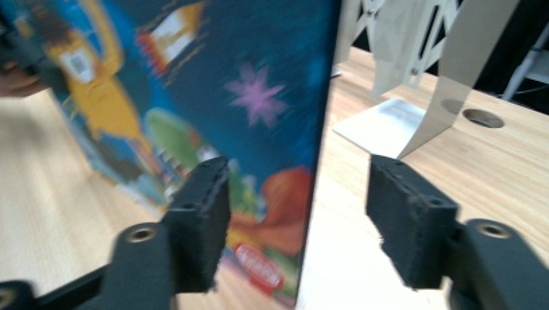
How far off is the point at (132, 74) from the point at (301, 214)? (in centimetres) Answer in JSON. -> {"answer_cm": 11.4}
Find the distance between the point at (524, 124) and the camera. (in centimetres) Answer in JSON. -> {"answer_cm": 37.7}
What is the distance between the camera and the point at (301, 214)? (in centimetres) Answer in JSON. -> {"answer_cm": 12.9}
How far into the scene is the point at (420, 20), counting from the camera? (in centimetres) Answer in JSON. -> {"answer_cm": 33.7}
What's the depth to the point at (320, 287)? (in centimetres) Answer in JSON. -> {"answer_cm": 19.5}
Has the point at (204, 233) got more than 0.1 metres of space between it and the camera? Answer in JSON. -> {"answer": false}
